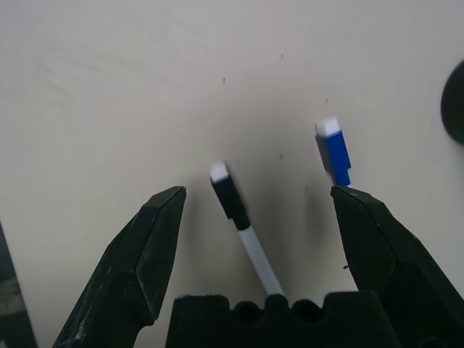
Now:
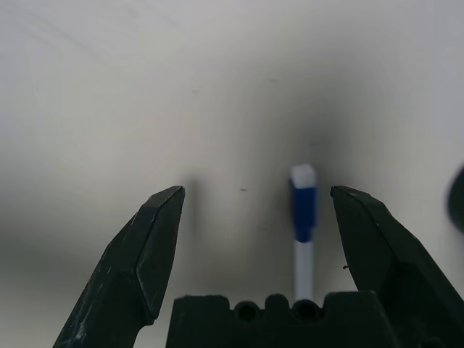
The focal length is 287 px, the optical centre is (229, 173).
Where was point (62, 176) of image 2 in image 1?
[120, 187]
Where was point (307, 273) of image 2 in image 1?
hidden
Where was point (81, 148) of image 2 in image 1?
[135, 153]
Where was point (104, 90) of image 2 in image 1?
[149, 95]
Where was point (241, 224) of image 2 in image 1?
[289, 190]
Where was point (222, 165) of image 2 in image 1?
[261, 137]
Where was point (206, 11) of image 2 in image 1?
[222, 11]
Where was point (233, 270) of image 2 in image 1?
[293, 240]
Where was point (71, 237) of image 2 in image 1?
hidden
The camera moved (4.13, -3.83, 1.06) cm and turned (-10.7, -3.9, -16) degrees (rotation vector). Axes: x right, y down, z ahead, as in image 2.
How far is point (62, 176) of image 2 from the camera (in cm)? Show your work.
Same point in image 1: (120, 187)
Lens distortion: small
Without the rotation = (120, 187) rotated by (10.7, 3.9, 16) degrees = (148, 106)
Disparity in x = 148 - 62 = 86 px
Pixels from centre = 148 - 229 = -81 px
Depth = (focal length * move right - pixels from centre * move ahead) / disparity = (287 * 4.13 - (-81) * 1.06) / 86 = (1185.31 - (-85.86)) / 86 = 1271.17 / 86 = 14.8 cm
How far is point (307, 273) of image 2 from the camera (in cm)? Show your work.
Same point in image 1: hidden, so can't triangulate
Depth: about 17.3 cm
